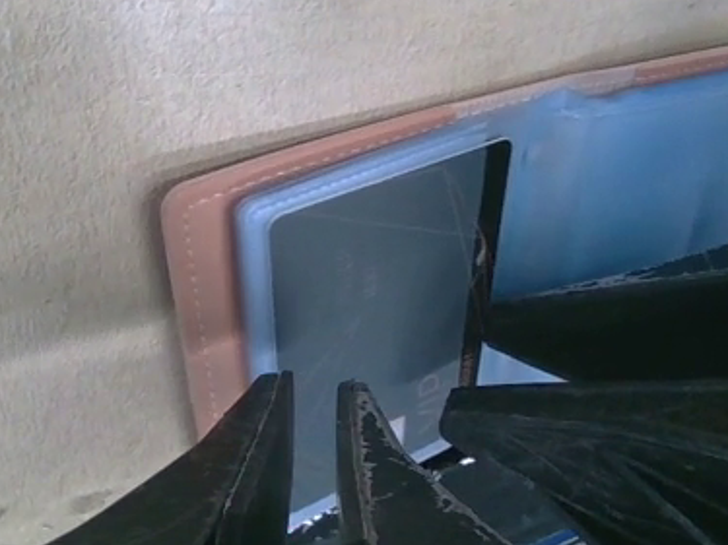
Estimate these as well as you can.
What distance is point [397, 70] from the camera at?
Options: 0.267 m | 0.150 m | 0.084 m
0.150 m
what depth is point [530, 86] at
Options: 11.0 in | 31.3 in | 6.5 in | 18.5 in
6.5 in
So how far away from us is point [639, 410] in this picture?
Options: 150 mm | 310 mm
150 mm
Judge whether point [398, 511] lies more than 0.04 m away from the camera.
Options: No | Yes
Yes
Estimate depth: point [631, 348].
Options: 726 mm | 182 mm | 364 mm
182 mm
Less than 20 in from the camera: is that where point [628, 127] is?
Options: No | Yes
Yes
